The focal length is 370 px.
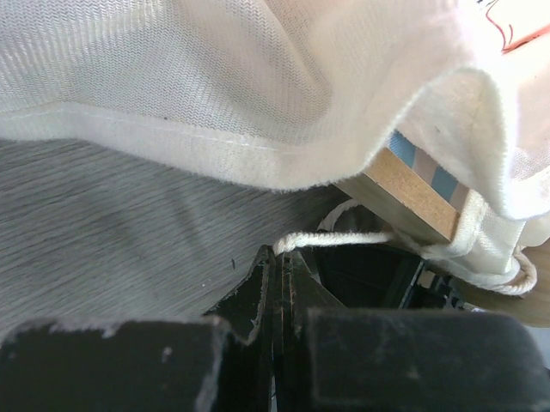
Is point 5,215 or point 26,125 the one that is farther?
point 5,215

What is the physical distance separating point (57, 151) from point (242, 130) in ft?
0.461

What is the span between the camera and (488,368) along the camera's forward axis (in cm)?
3.1

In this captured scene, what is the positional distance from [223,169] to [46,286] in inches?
6.11

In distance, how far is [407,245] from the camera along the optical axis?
0.194 meters

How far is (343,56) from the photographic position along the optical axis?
2.86 inches

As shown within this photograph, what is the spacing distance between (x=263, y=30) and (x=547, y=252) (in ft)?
0.736

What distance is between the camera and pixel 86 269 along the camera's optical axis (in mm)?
196

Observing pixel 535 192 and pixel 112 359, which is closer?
pixel 112 359

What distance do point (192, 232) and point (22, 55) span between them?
0.515 ft

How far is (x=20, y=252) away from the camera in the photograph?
179 mm

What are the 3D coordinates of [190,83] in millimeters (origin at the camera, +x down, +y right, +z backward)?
(-27, -18, -81)

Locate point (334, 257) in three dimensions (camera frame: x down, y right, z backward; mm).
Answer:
(33, 38, -234)

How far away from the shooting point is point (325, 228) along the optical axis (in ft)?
0.908

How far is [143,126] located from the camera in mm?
86

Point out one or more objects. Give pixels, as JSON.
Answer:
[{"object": "white cord", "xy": [336, 239]}]

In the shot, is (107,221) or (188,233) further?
(188,233)

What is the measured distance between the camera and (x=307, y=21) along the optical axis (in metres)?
0.080
